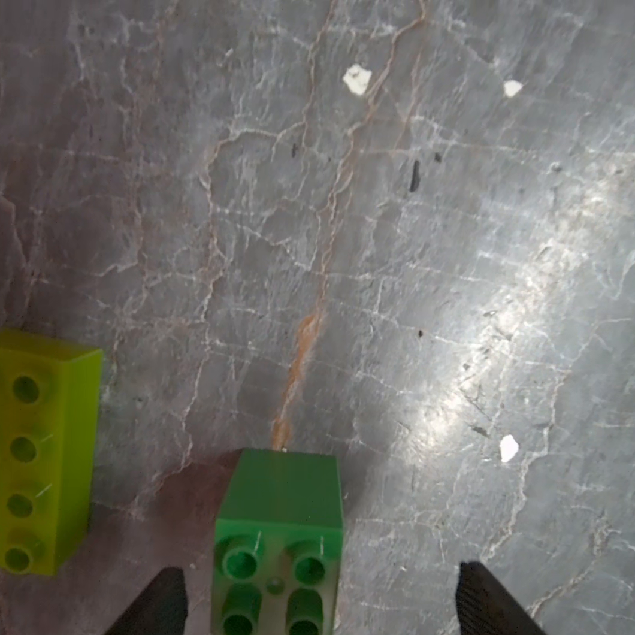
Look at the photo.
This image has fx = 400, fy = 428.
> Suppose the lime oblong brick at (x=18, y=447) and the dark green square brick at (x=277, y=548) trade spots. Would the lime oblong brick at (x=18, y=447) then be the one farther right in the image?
yes
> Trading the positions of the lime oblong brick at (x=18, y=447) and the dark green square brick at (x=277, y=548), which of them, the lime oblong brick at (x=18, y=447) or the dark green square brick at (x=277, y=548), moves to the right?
the lime oblong brick
